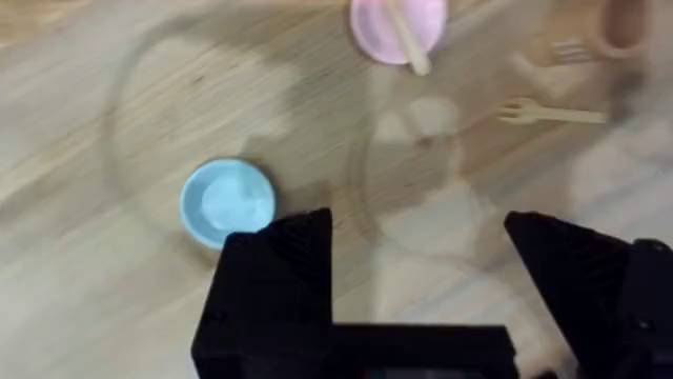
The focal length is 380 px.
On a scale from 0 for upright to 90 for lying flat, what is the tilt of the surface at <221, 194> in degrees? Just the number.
89
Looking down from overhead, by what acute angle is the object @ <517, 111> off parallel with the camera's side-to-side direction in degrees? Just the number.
0
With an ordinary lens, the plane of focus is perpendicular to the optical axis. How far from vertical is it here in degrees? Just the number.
73
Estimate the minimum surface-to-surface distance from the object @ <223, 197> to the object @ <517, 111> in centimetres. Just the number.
22.4
